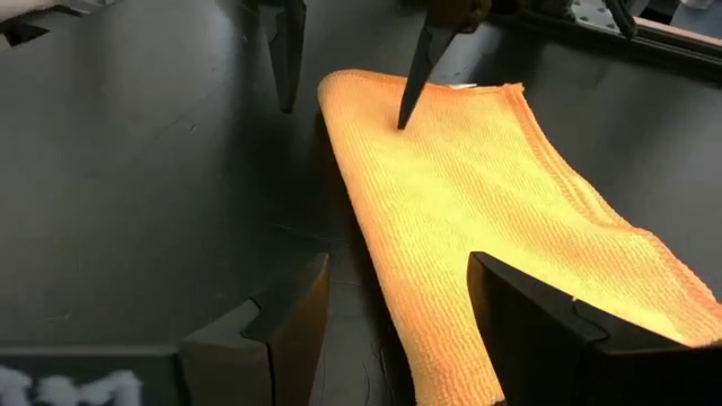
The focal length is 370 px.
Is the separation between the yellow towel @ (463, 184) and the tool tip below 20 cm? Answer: yes
